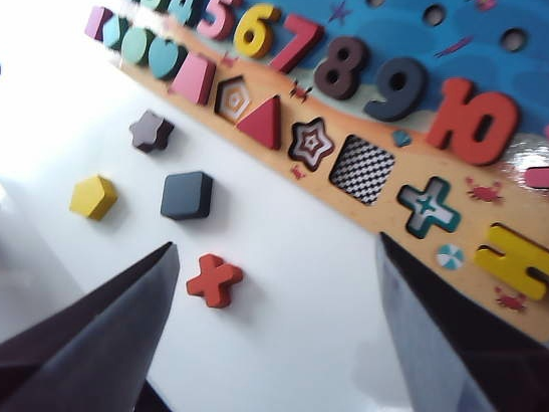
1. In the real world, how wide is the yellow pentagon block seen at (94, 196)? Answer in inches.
1.3 inches
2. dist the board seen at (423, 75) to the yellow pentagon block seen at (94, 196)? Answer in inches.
9.9 inches
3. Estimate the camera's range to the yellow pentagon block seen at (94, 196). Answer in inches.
13.6 inches
